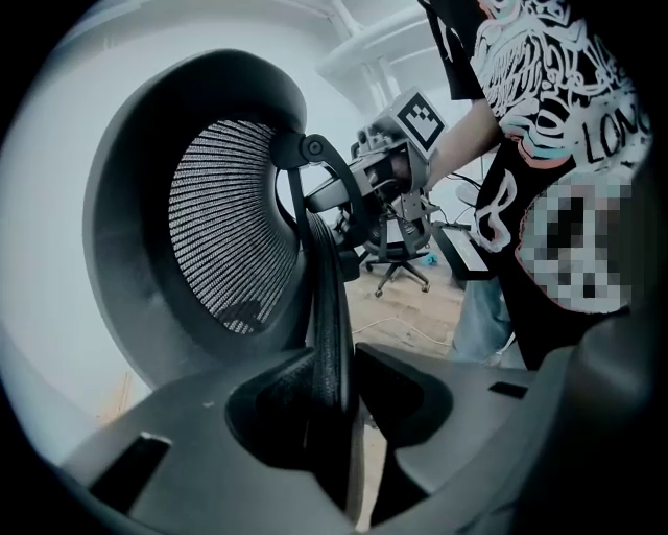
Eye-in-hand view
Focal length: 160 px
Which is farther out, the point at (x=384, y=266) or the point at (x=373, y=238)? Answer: point at (x=384, y=266)
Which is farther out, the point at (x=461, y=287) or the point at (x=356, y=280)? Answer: point at (x=356, y=280)
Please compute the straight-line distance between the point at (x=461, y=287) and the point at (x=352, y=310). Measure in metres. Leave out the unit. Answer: 0.90
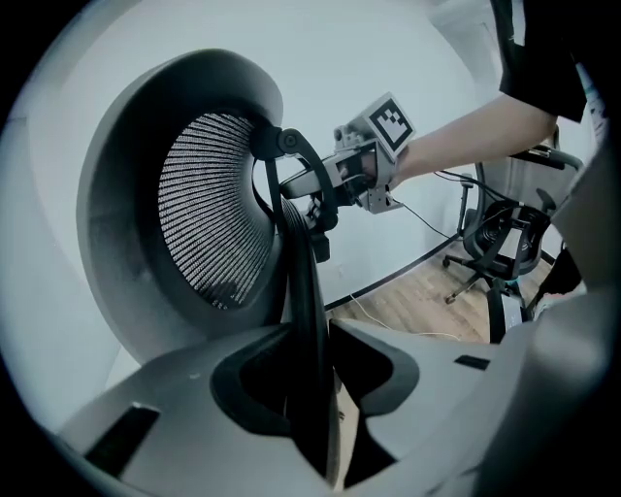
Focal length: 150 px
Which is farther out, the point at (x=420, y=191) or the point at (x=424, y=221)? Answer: point at (x=424, y=221)
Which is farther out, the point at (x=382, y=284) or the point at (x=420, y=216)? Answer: point at (x=382, y=284)
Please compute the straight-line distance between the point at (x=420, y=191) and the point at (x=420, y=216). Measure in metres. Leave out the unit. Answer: 0.18
